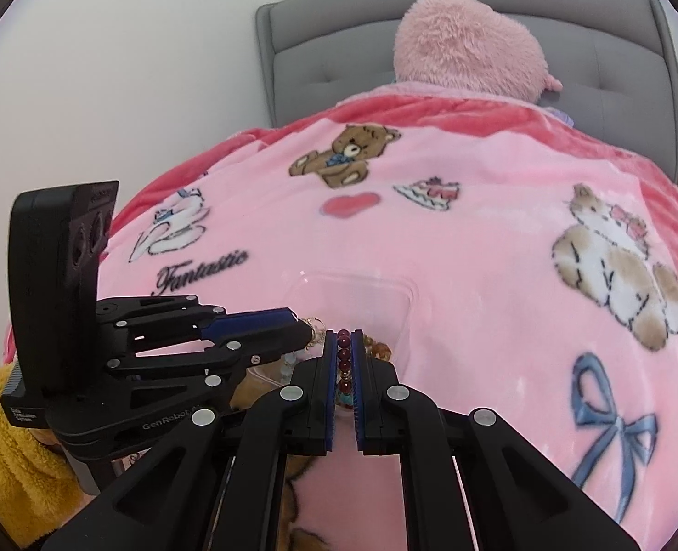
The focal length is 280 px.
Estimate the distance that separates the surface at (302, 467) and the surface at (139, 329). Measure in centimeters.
~14.1 centimeters
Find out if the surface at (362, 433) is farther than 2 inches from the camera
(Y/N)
Y
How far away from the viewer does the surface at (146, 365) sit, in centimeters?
Depth: 10.0 centimeters.
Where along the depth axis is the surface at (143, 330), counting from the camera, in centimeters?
Somewhere near 13.4 centimeters.
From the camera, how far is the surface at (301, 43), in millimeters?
Estimated at 822 millimeters.
